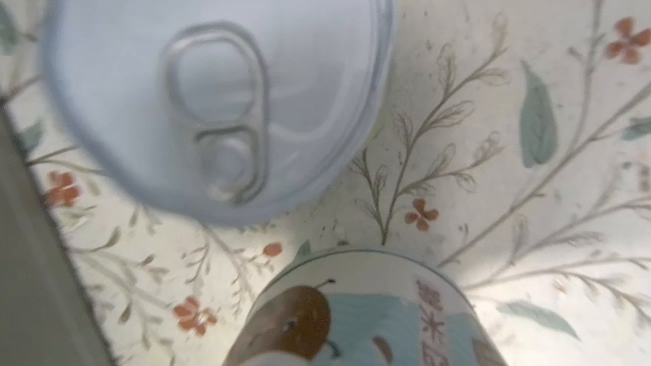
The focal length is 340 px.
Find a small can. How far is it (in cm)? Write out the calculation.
Location: (221, 23)
Endpoints: (42, 68), (387, 68)
Apparent size = 387 - 42 = 345 px
Physical size: about 7.3 cm
Distance from the camera = focal length * physical size / apparent size = 340 * 7.3 / 345 = 7.2 cm
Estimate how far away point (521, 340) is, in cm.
13.8
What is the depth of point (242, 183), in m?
0.073
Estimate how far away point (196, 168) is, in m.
0.073
